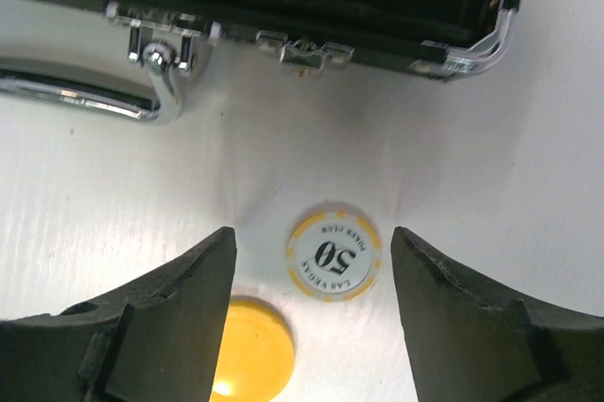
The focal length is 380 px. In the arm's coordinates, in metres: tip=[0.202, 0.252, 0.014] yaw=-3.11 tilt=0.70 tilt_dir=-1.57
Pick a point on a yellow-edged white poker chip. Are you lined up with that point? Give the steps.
Yellow-edged white poker chip: pixel (334, 248)
Going straight down, the gripper lands at: (313, 227)
Gap right in the picture ≈ 0.010 m
Gap up in the picture ≈ -0.009 m
Picture right, in the arm's axes = (cos(yaw), sin(yaw)) = (cos(-3.11), sin(-3.11)) = (-1.000, -0.032)
Picture up, in the arm's axes = (-sin(yaw), cos(yaw)) = (0.032, -1.000)
Move = gap right × picture right + gap up × picture up = 0.010 × (-1.000, -0.032) + (-0.009) × (0.032, -1.000) = (-0.010, 0.009) m
Target = tip + move = (0.202, 0.252) + (-0.010, 0.009) = (0.192, 0.261) m
Distance to move = √((-0.010)² + 0.009²) = 0.013 m
Lined up (within 0.02 m)? 0.013 < 0.02, so yes
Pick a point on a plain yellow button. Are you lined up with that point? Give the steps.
Plain yellow button: pixel (256, 353)
Going straight down, the gripper lands at: (313, 227)
Gap right in the picture ≈ -0.024 m
Gap up in the picture ≈ -0.054 m
Picture right, in the arm's axes = (cos(yaw), sin(yaw)) = (cos(-3.11), sin(-3.11)) = (-1.000, -0.032)
Picture up, in the arm's axes = (-sin(yaw), cos(yaw)) = (0.032, -1.000)
Move = gap right × picture right + gap up × picture up = -0.024 × (-1.000, -0.032) + (-0.054) × (0.032, -1.000) = (0.022, 0.055) m
Target = tip + move = (0.202, 0.252) + (0.022, 0.055) = (0.224, 0.307) m
Distance to move = √(0.022² + 0.055²) = 0.059 m
Lined up (within 0.02 m)? 0.059 ≥ 0.02, so no
